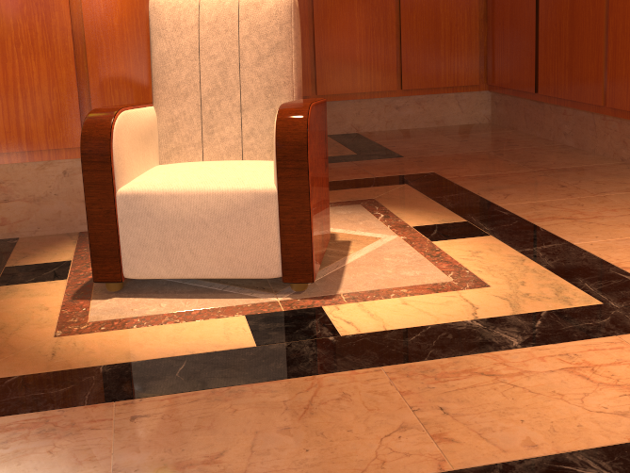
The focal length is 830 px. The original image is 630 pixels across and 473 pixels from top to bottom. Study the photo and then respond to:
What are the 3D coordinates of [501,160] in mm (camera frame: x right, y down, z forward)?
(1059, -432, 4731)

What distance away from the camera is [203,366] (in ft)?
7.15

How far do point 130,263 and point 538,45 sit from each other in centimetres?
352

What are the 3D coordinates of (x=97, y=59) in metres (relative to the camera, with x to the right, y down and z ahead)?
(-0.89, -0.72, 3.38)

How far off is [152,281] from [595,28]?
3006mm

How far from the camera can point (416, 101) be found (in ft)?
19.8

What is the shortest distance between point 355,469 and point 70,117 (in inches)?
88.9

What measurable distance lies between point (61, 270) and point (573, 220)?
6.62ft

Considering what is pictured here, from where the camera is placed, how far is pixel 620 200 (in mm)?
3712

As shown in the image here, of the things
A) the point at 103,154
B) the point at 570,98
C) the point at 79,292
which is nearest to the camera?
the point at 103,154

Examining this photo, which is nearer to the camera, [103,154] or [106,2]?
[103,154]

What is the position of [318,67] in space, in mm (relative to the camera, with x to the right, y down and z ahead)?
(26, -1183, 5778)

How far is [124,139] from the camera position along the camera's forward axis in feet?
8.85

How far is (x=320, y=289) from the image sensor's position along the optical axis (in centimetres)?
272

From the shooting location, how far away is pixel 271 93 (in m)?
2.94

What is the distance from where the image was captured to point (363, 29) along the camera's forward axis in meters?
5.78

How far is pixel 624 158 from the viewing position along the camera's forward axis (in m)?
4.54

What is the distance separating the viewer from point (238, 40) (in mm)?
2919

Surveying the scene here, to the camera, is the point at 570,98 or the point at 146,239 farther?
the point at 570,98

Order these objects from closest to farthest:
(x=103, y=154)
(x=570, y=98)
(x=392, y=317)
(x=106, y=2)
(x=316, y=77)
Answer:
1. (x=392, y=317)
2. (x=103, y=154)
3. (x=106, y=2)
4. (x=570, y=98)
5. (x=316, y=77)

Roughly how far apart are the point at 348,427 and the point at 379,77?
4346 millimetres

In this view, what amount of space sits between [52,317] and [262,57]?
1.13m

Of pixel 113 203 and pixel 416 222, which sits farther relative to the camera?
pixel 416 222
